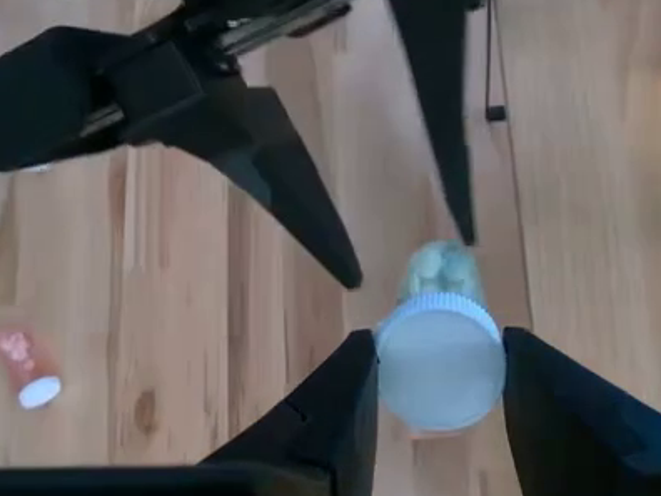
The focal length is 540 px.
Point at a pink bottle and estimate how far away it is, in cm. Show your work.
Position in the image: (22, 368)
Opposite edges: (8, 371), (48, 351)
Apparent size = √((48 − 8)² + (371 − 351)²) = 45 px
Real size ≈ 3.6 cm
Depth = focal length × real size / apparent size = 540 × 3.6 / 45 = 43.2 cm
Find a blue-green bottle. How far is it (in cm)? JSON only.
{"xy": [434, 359], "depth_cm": 10.1}
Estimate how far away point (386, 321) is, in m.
0.10
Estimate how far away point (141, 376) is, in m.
0.40
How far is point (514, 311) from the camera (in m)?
0.37
